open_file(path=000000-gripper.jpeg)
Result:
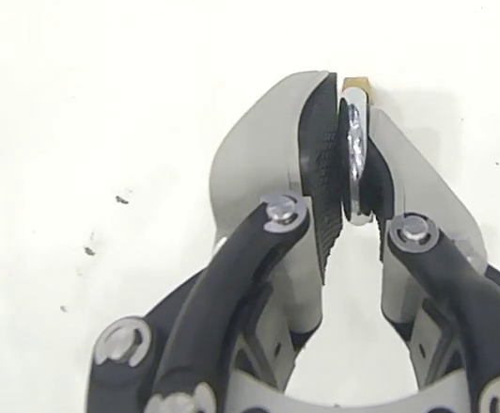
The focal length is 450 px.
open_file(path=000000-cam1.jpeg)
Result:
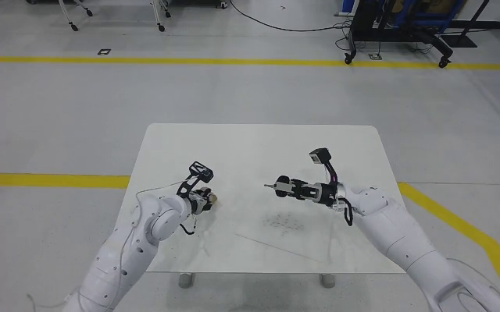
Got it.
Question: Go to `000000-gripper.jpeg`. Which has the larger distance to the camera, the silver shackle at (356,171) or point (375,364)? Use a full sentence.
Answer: Between the silver shackle at (356,171) and point (375,364), the more distant from the lens is point (375,364).

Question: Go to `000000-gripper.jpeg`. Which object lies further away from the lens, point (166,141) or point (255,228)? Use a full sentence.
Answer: Seen from the camera, of point (166,141) and point (255,228) the further one is point (166,141).

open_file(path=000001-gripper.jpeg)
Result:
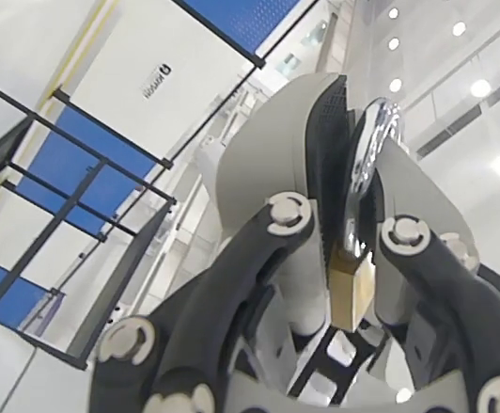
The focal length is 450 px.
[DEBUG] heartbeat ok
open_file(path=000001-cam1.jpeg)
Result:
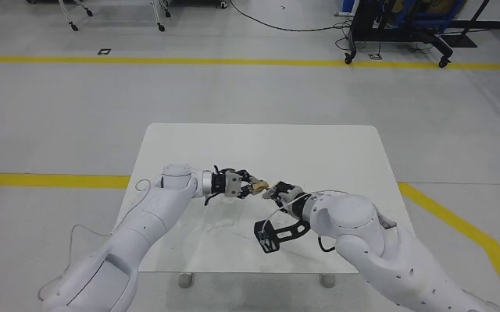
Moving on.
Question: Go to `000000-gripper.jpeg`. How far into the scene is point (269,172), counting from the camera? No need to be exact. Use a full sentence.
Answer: The image puts point (269,172) at a depth of 97 mm.

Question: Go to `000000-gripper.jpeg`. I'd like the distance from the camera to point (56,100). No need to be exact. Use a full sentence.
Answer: The camera's distance to point (56,100) comes out to 189 mm.

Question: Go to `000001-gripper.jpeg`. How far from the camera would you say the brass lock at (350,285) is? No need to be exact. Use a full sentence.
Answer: The z-distance from the camera to the brass lock at (350,285) is 125 mm.

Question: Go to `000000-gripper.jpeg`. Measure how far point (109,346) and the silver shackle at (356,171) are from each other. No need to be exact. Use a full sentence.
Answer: distance from point (109,346) to the silver shackle at (356,171) is roughly 61 mm

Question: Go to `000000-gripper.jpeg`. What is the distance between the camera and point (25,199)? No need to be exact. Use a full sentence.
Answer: Relative to the camera, point (25,199) sits at a depth of 200 mm.

